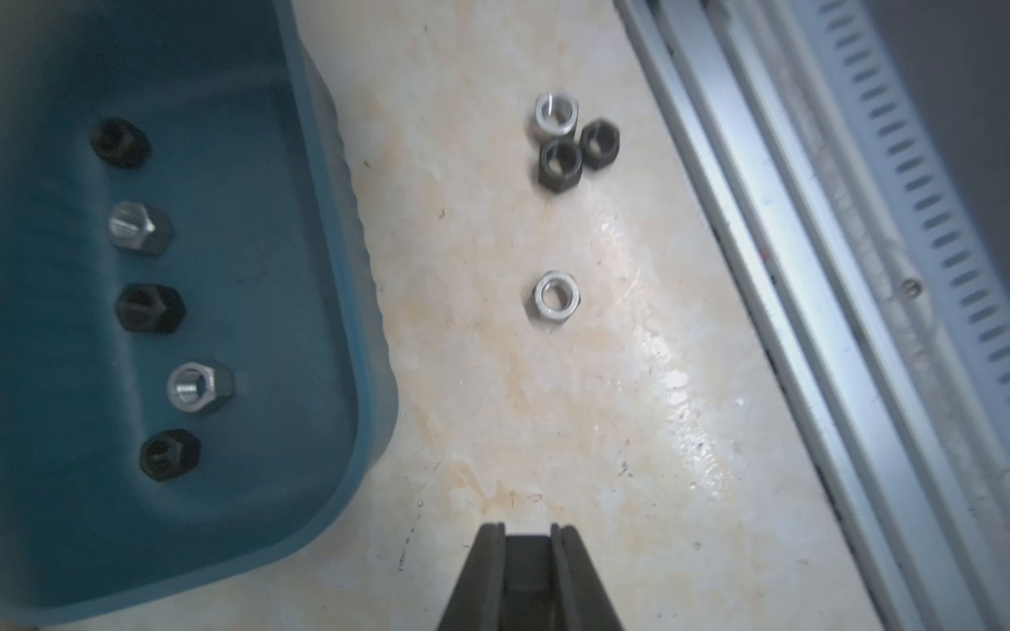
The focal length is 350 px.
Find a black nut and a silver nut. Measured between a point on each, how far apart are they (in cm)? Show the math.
Black nut: at (149, 305), depth ≈ 18.0 cm
Silver nut: at (555, 279), depth ≈ 18.6 cm
Offset in the image plane ≈ 20.8 cm
Depth offset = 18.6 − 18.0 = 0.6 cm
Total distance = √(offset in the image plane² + depth offset²) = √(20.8² + 0.6²) = 20.8 cm
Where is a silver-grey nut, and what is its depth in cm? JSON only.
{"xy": [201, 384], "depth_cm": 18.2}
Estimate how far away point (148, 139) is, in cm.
19.7
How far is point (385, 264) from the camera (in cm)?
19.4
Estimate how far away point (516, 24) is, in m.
0.207
